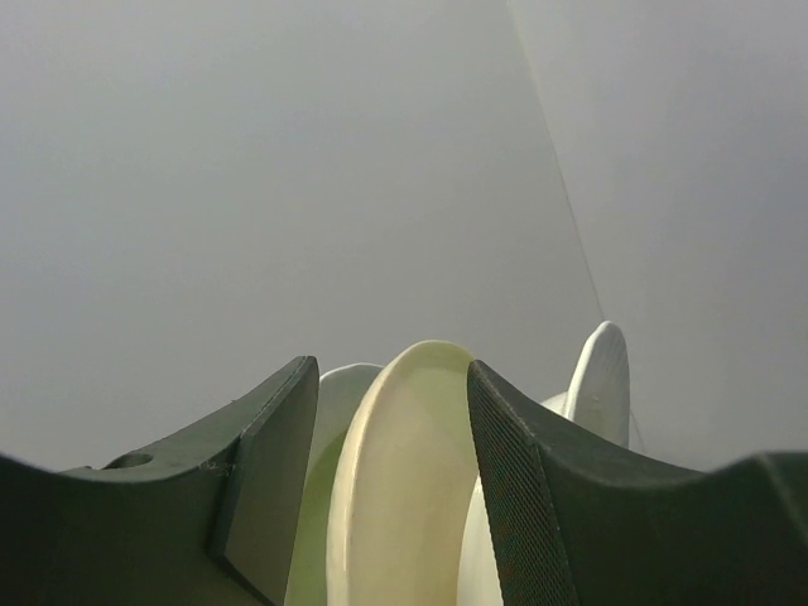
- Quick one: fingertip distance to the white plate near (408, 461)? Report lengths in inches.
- Straight-line range from the fingertips to the white plate near (408, 461): 2.8 inches.
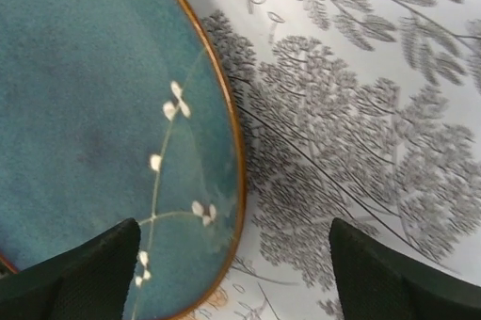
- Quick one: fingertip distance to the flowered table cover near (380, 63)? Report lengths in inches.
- Straight-line range from the fingertips to the flowered table cover near (380, 63): 3.2 inches.
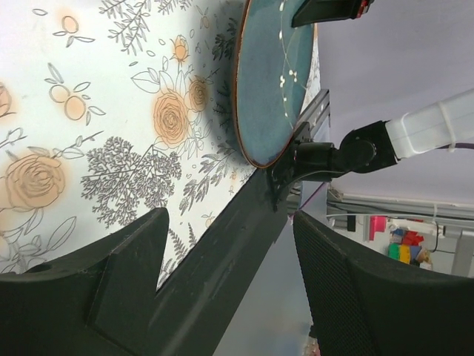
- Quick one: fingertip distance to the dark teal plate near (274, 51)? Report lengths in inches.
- Straight-line range from the fingertips to the dark teal plate near (274, 51): 9.9 inches.
